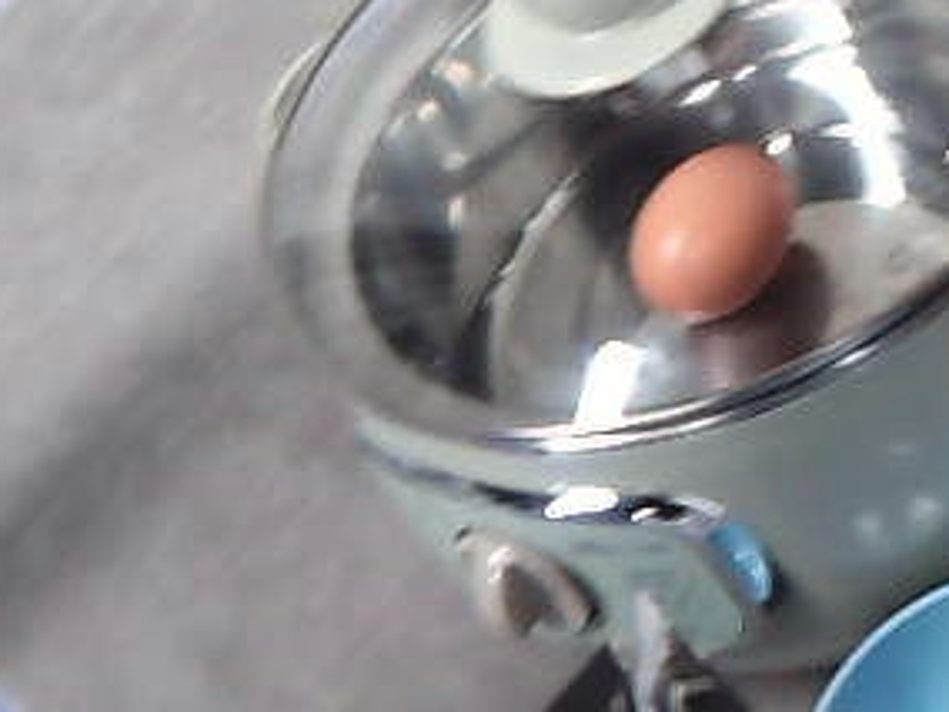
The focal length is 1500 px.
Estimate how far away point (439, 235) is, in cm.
46.2
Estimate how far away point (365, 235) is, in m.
0.440
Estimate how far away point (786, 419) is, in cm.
33.0
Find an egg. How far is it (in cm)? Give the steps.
Location: (713, 222)
Edge pixels: (646, 299), (776, 169)
Apparent size = √((776 − 646)² + (299 − 169)²) = 184 px
Real size ≈ 5.4 cm
Distance from the camera = focal length × real size / apparent size = 1500 × 5.4 / 184 = 44.0 cm
